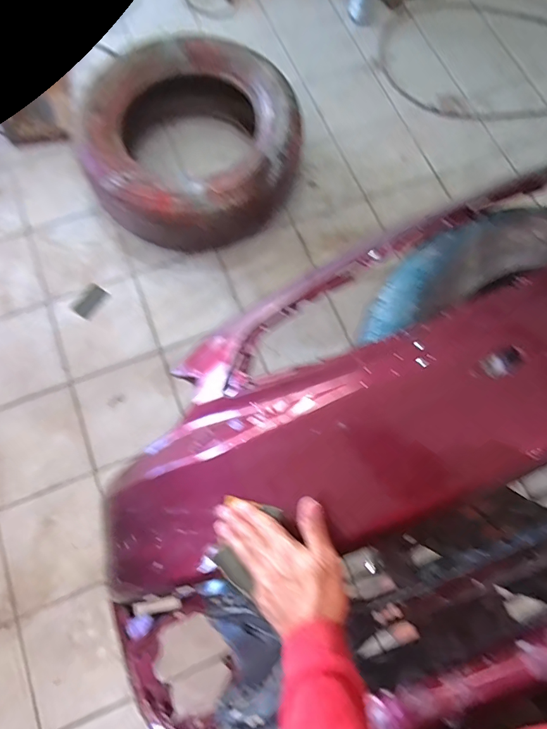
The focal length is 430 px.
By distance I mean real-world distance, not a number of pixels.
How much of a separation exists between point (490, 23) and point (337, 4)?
64.6cm

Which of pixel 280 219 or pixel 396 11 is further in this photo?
pixel 396 11

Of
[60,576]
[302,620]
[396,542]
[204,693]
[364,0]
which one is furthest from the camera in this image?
[364,0]

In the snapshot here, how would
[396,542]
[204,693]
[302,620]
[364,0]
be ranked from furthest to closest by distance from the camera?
1. [364,0]
2. [204,693]
3. [396,542]
4. [302,620]

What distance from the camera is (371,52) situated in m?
1.682

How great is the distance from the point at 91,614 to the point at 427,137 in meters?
1.945

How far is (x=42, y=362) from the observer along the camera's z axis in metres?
1.368

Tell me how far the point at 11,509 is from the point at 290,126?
1408mm

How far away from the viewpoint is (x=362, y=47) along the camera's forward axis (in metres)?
1.721

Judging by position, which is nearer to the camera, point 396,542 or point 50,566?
point 396,542

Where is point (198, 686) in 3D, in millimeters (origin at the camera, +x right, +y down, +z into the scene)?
(-185, 794, 1061)

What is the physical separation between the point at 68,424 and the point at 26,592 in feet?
1.523

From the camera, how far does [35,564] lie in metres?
1.200

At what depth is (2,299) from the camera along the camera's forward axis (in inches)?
56.74

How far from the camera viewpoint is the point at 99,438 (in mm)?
1312

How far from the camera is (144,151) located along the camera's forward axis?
1.605 m

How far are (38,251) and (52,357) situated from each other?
0.409 m

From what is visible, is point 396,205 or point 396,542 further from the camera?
point 396,205

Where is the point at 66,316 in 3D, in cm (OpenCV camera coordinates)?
(-68.1, -15.7, 141.3)

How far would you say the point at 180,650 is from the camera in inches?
42.76

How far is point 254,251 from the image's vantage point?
58.90 inches

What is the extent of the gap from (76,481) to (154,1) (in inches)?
76.42

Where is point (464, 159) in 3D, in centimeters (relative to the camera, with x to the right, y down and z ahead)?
(71.3, -76.7, 160.7)
